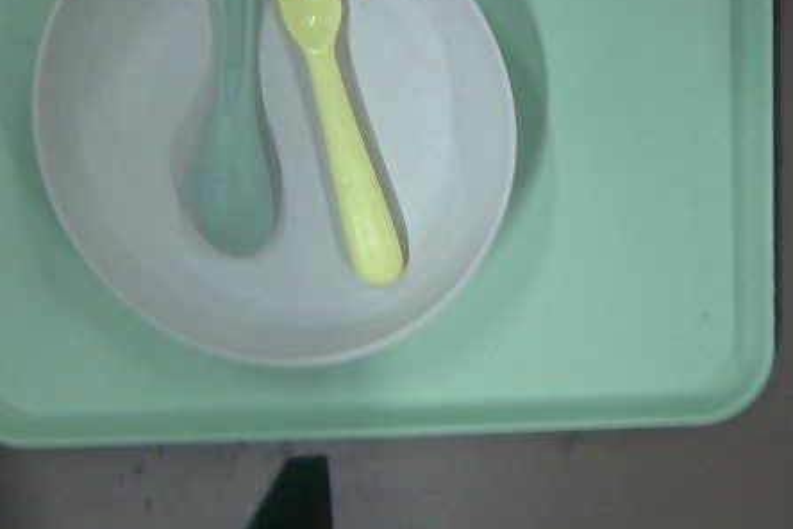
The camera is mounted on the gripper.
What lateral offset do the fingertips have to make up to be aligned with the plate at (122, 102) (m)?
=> left 0.182 m
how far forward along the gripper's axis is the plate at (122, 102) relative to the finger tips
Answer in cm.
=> about 19.9 cm
